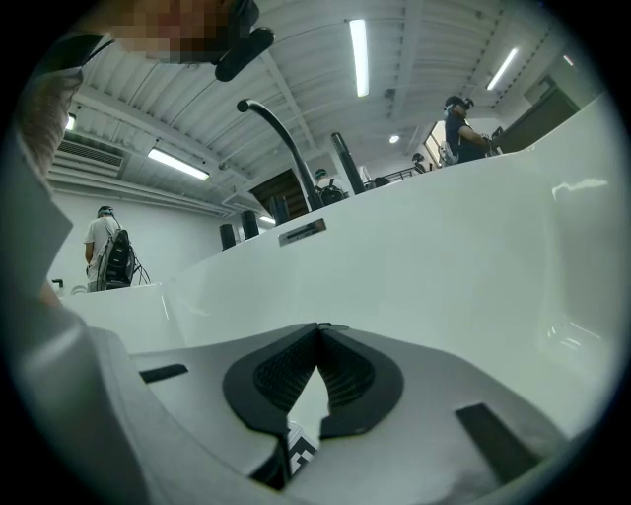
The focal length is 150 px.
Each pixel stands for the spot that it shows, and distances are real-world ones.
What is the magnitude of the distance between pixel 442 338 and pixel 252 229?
0.512 m

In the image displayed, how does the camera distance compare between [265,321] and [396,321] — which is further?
[265,321]

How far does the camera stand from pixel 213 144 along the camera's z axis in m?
1.963

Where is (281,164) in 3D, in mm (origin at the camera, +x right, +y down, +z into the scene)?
(-754, -1835, 2928)

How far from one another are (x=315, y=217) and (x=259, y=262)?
0.170m

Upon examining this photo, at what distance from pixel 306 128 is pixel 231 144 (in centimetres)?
137.7

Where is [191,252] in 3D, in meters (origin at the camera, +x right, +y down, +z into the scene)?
(-2.917, 0.097, 2.890)

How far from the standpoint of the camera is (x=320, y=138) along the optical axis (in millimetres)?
2729

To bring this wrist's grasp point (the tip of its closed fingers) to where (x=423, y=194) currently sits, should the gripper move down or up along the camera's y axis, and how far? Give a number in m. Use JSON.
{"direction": "up", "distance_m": 0.160}

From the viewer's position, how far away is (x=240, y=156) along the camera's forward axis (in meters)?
2.511

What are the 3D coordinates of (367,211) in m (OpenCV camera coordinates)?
(0.100, -0.073, 0.279)

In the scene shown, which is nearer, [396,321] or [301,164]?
[396,321]

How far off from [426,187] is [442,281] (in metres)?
0.187

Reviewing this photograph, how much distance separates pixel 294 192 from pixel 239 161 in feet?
5.407

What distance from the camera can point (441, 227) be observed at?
0.237 metres

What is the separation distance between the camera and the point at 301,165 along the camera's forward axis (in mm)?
370

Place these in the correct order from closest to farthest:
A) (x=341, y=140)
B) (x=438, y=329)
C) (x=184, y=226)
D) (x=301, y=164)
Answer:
(x=438, y=329), (x=341, y=140), (x=301, y=164), (x=184, y=226)

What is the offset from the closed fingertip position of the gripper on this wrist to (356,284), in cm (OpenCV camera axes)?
(8.4, 1.6, 17.1)

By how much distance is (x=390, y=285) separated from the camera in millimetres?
259

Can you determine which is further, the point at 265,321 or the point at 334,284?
the point at 265,321

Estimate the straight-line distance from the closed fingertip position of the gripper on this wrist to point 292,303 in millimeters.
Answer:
223

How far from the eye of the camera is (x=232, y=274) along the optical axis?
0.372 metres

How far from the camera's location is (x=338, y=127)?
2.524m

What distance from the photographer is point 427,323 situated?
232 millimetres

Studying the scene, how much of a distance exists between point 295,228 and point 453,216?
0.328m

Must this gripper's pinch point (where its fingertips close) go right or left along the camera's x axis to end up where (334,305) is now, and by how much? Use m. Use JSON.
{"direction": "right", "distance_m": 0.044}

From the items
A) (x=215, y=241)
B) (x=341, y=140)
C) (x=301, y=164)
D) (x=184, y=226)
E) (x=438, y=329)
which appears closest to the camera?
(x=438, y=329)
